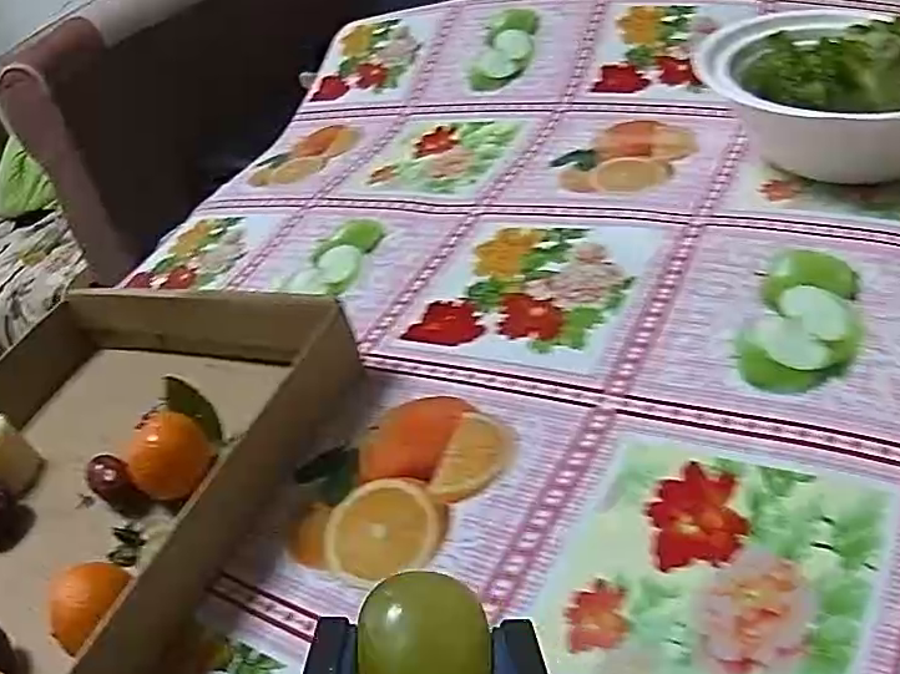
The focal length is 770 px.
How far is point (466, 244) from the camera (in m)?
0.379
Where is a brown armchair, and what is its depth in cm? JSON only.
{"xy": [172, 77], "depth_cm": 134.5}
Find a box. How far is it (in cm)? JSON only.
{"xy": [102, 337], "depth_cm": 41.2}
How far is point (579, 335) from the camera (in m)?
0.301
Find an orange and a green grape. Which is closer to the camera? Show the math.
Orange: at (387, 528), depth: about 26.2 cm
Green grape: at (421, 629), depth: about 11.5 cm
Comparison: 11.5 < 26.2
Answer: green grape
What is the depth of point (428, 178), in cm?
44.5
